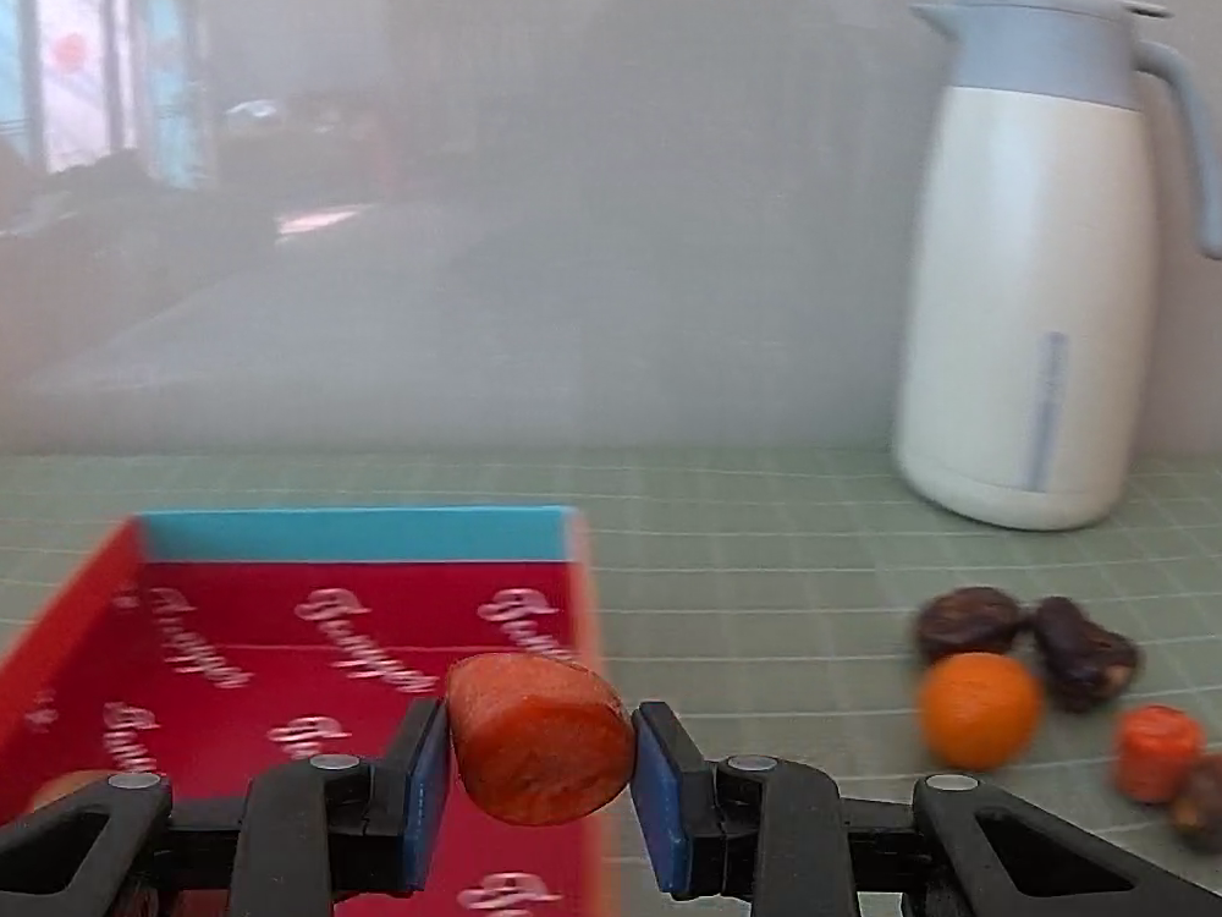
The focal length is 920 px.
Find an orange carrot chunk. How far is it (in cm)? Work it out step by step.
Pixel: (545, 748)
Edge pixels: (535, 654), (549, 824)
Size in pixels = √((549 − 535)² + (824 − 654)²) = 171 px
Physical size ≈ 2.6 cm
Depth = focal length × physical size / size in pixels = 920 × 2.6 / 171 = 14.0 cm
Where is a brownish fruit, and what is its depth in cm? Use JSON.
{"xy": [1217, 810], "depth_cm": 19.7}
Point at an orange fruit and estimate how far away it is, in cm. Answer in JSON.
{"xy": [980, 704], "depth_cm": 24.6}
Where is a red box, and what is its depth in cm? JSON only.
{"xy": [220, 643], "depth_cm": 33.0}
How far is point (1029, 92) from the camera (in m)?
0.336
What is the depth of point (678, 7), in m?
0.440
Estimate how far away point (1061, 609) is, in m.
0.282
